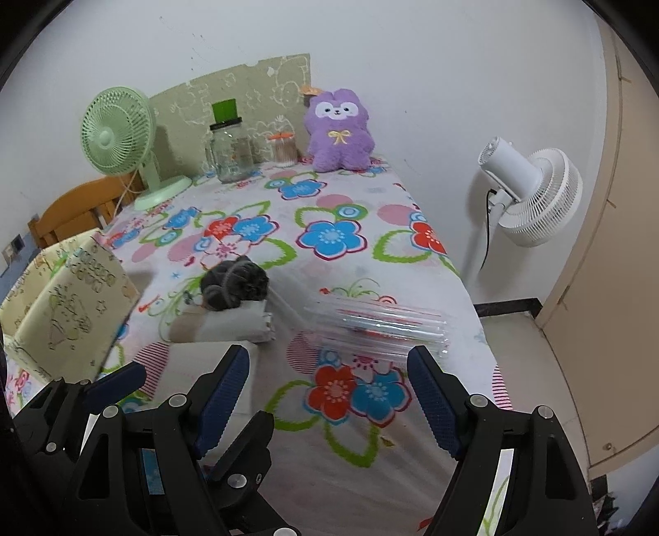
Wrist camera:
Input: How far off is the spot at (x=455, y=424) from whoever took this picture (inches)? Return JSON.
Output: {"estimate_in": 2.5}
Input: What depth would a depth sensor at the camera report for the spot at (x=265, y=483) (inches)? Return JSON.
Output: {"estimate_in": 4.3}
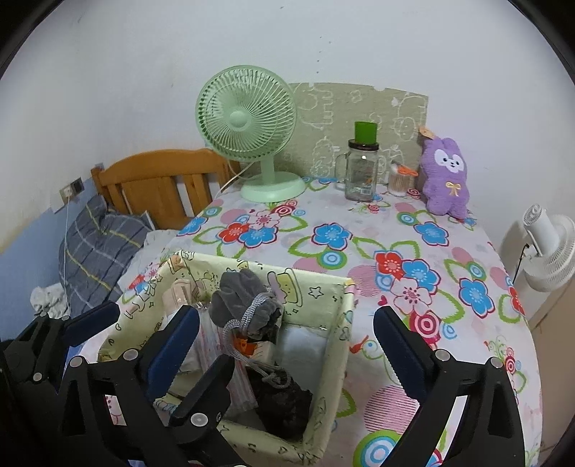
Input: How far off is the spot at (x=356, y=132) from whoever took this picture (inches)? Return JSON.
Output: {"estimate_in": 16.8}
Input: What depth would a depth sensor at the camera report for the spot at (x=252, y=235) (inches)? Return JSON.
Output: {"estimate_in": 16.7}
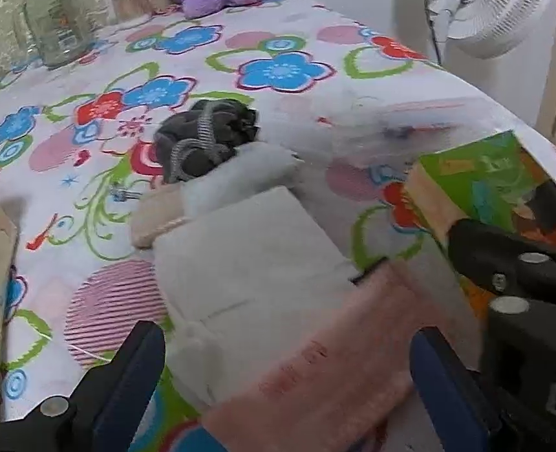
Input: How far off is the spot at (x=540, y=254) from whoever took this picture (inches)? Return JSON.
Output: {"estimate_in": 3.3}
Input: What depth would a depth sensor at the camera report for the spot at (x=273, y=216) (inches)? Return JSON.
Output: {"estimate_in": 7.0}
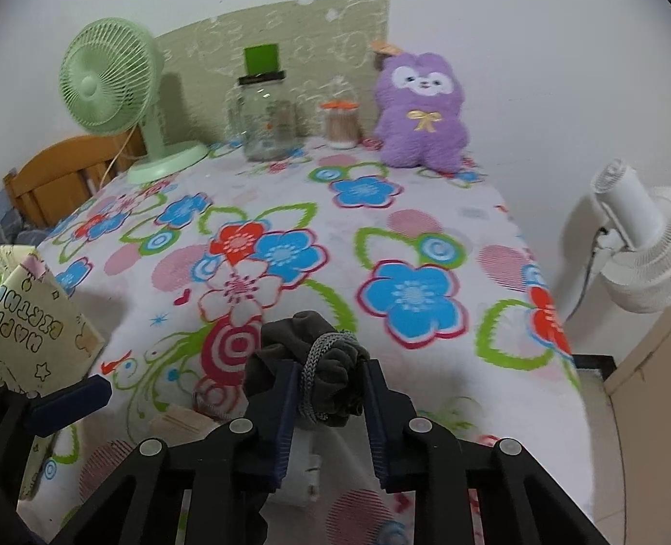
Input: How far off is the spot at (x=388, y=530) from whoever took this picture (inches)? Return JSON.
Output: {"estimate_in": 3.8}
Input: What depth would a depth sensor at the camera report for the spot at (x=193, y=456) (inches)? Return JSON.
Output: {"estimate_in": 2.5}
